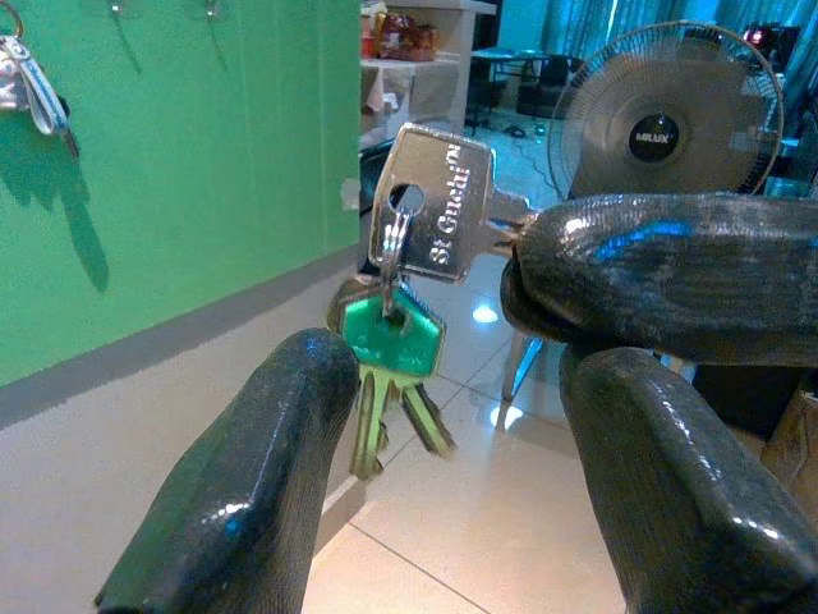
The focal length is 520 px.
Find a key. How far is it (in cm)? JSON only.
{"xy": [467, 218], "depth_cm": 9.5}
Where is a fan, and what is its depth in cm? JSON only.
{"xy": [671, 111], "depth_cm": 106.3}
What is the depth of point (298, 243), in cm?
68.3
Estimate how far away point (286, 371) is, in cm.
8.7
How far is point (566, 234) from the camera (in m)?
0.086
